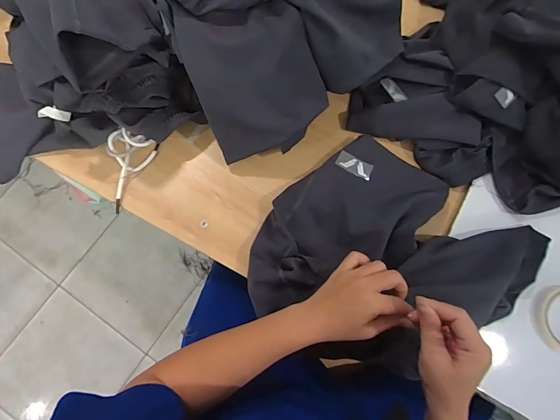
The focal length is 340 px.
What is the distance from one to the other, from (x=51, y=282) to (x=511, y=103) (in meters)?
1.407

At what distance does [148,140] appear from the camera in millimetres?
534

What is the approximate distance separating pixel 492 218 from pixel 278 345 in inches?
15.12

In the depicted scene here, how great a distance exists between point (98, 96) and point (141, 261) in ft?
2.870

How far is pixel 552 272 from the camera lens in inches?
22.91

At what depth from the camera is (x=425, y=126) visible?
0.549m

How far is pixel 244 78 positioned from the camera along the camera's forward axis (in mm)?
438

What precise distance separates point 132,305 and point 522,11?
127.1 centimetres

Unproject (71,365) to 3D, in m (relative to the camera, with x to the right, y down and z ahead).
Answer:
(-0.711, 0.532, 1.128)

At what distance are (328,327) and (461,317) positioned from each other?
14.0 centimetres

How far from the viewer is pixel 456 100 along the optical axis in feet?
1.742

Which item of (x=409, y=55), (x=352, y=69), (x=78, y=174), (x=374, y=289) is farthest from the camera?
(x=409, y=55)

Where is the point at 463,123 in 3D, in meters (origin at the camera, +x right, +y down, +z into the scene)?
(0.282, -0.133, 0.542)

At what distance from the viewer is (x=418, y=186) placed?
0.526 meters

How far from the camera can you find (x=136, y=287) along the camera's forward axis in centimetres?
120.4

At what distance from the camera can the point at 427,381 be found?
0.366 metres

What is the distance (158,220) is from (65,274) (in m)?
0.913

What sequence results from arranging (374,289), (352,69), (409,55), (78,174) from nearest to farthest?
(374,289) → (352,69) → (78,174) → (409,55)

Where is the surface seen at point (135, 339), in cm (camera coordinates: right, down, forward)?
(-50.3, 44.9, 116.3)

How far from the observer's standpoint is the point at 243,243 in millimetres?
518

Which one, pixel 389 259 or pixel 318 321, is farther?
pixel 389 259

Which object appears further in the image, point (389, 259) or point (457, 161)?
point (457, 161)

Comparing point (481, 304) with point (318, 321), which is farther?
point (481, 304)
